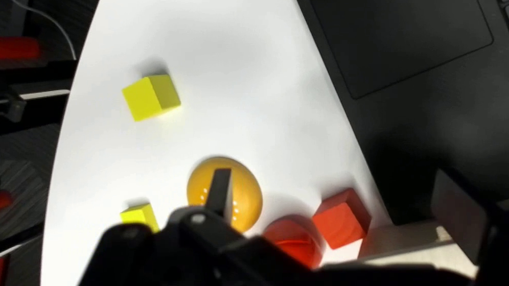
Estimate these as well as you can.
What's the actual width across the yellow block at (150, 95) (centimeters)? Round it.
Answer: 4 cm
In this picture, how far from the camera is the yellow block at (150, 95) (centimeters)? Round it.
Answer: 29 cm
